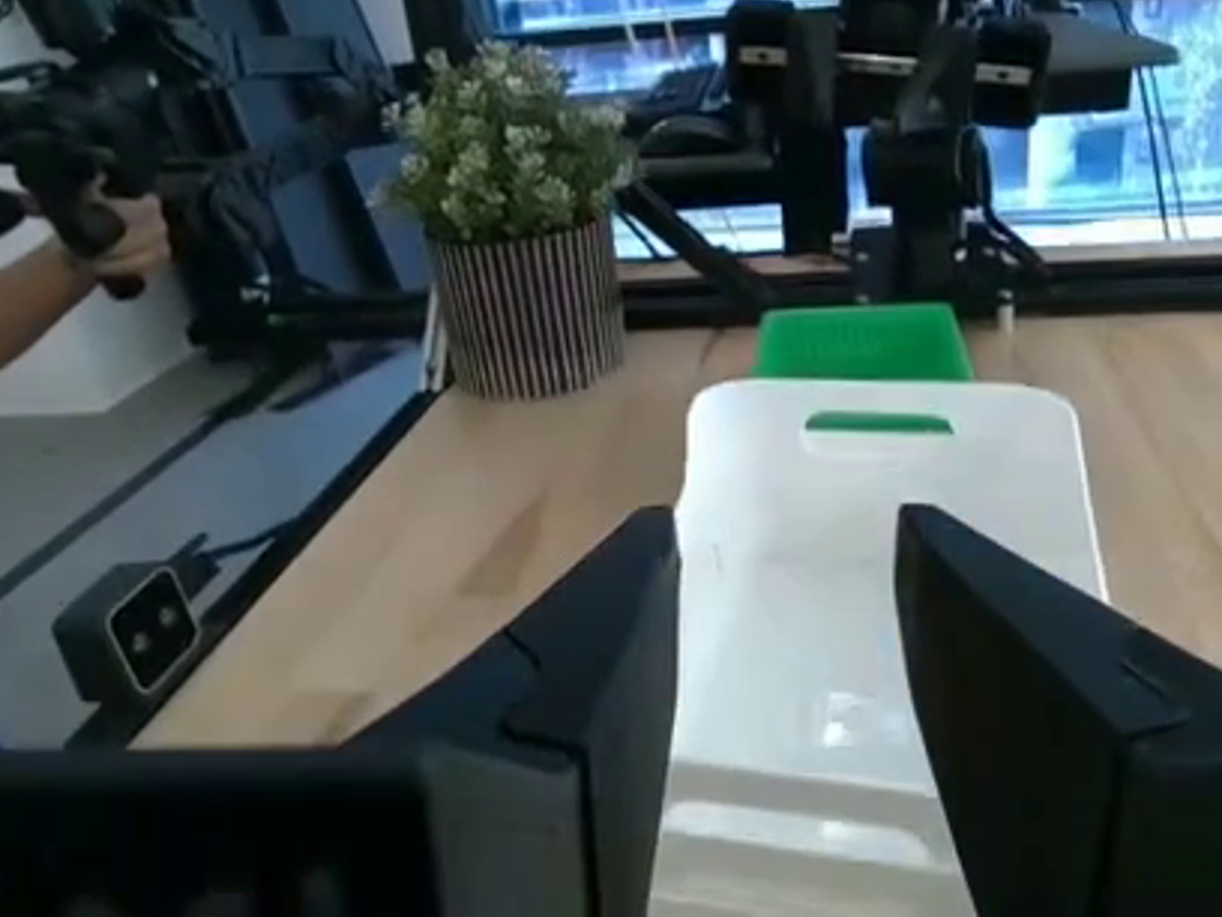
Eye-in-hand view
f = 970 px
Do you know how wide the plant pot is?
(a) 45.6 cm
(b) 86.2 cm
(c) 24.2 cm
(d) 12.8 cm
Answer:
d
